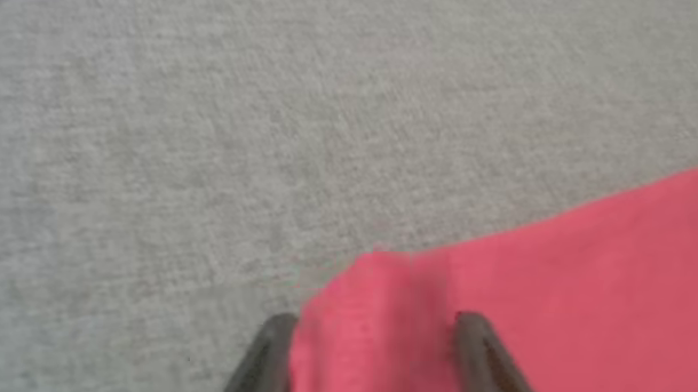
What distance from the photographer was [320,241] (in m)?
0.113

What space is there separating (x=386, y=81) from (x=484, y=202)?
1.62 inches

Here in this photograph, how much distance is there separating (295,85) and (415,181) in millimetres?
37

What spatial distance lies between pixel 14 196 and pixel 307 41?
0.078m

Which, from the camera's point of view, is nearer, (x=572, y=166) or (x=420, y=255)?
(x=420, y=255)

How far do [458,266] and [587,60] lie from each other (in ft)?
0.324

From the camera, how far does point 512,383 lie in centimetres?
8.6

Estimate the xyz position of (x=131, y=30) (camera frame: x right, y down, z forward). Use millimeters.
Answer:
(-49, -37, 137)

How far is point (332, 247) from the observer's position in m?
0.113

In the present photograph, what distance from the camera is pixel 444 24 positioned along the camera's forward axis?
0.559 ft

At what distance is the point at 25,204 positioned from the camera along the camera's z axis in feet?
0.338

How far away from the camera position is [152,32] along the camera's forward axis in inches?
5.43

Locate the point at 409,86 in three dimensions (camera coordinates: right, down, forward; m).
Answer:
(0.016, -0.028, 0.149)

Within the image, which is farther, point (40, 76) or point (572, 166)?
point (572, 166)

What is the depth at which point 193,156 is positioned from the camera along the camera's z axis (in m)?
0.118

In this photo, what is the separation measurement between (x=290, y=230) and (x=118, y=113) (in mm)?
43

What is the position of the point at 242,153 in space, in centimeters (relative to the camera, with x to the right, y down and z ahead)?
(-2.2, -0.8, 12.2)

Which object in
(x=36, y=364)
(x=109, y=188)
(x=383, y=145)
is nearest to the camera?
(x=36, y=364)

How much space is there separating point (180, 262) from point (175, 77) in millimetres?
48

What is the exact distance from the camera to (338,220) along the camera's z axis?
117 millimetres

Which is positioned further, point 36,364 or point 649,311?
point 649,311

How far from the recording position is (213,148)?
0.397 feet

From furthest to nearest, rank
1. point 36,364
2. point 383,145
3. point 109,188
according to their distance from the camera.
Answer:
1. point 383,145
2. point 109,188
3. point 36,364
